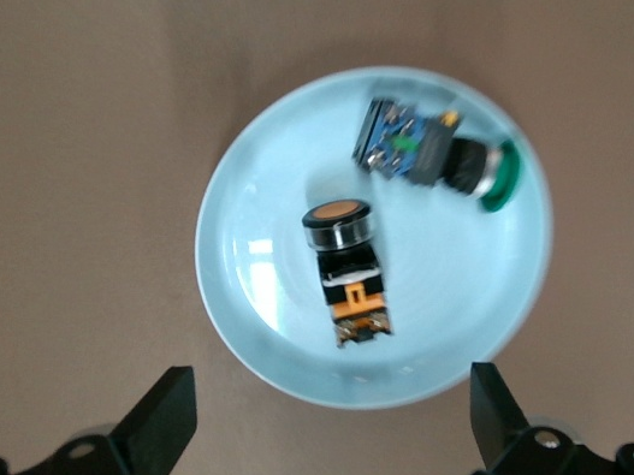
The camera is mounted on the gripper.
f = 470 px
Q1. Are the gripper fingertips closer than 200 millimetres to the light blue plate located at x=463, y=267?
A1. yes

